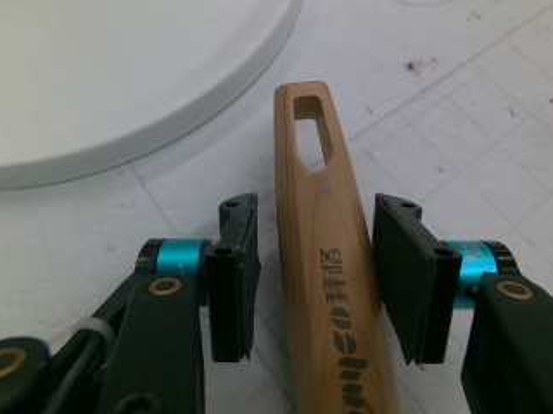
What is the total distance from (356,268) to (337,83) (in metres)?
0.082

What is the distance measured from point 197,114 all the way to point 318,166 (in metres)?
0.044

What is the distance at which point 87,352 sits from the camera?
0.201ft

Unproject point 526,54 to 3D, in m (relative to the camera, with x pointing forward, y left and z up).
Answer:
(0.143, -0.097, 0.059)

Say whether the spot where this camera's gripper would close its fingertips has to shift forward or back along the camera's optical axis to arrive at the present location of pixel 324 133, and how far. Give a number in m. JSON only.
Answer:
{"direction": "back", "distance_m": 0.020}

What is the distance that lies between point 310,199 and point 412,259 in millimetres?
26

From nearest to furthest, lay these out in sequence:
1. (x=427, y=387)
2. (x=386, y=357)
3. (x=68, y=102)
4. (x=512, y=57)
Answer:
(x=386, y=357) < (x=427, y=387) < (x=68, y=102) < (x=512, y=57)

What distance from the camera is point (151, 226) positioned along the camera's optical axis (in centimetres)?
11.4

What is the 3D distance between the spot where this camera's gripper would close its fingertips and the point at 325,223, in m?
0.029

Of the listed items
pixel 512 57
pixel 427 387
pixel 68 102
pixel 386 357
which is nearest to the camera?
pixel 386 357

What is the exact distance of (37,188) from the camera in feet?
0.389

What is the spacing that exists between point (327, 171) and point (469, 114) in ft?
0.253

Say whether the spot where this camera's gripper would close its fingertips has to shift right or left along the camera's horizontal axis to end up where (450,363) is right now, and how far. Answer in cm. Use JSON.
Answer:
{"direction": "right", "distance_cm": 3.5}

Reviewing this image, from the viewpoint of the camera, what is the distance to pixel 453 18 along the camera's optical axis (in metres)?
0.150

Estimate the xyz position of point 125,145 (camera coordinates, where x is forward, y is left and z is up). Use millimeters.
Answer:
(117, 47, 19)

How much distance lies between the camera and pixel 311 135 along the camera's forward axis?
0.127 meters

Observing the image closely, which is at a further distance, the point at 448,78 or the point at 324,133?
the point at 448,78

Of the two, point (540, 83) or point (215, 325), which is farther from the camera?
point (540, 83)

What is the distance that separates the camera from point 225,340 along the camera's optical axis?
74 millimetres

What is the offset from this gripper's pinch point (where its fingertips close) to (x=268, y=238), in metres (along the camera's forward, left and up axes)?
(-0.002, 0.014, -0.003)

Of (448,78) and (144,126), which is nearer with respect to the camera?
(144,126)

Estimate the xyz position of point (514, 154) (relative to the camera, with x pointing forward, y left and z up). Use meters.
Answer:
(0.125, -0.080, 0.018)

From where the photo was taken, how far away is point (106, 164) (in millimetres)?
119

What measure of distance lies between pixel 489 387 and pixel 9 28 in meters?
0.174

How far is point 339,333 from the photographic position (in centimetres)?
7.2

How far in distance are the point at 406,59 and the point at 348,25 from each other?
2.8cm

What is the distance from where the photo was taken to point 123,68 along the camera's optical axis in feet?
0.408
